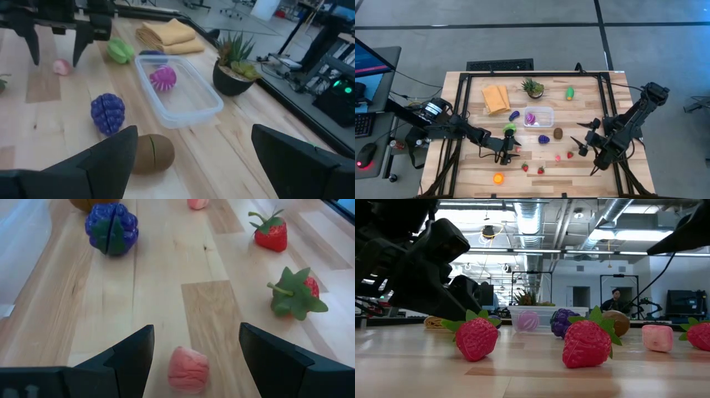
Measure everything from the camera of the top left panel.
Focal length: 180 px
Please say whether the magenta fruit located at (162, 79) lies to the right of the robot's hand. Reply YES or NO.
NO.

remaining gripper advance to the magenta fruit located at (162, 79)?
~9.8 in.

